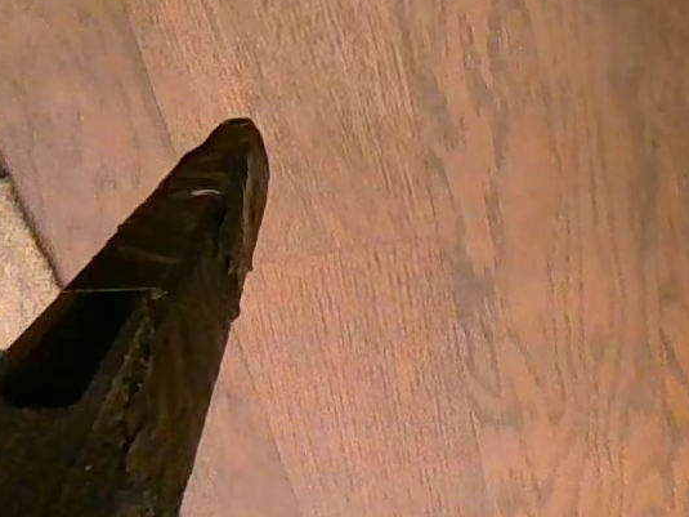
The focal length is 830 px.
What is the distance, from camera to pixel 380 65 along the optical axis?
17.06 inches

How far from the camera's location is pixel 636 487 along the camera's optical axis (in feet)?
1.932

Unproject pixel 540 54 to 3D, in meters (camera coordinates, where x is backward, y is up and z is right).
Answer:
(-0.426, 0.108, 0.104)

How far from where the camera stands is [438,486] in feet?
1.935

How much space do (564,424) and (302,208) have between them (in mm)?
239

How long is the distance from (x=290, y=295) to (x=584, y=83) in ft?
0.697

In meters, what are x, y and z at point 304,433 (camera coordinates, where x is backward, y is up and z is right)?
(-0.567, -0.115, -0.023)

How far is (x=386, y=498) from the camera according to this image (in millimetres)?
596

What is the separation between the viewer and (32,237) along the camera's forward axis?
496 millimetres

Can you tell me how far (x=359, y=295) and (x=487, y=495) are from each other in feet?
0.635

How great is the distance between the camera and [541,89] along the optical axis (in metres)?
0.436

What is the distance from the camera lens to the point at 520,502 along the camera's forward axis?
0.598 metres

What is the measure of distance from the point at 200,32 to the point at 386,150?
0.369ft

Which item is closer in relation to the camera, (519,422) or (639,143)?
(639,143)

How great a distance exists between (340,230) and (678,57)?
213 millimetres

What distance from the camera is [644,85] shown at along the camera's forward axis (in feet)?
1.416

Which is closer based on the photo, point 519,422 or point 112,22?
point 112,22

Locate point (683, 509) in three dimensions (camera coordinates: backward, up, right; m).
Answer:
(-0.600, -0.192, 0.255)

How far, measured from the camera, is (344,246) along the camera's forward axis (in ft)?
1.613

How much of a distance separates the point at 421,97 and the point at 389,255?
0.100 meters

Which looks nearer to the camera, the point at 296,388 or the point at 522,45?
the point at 522,45
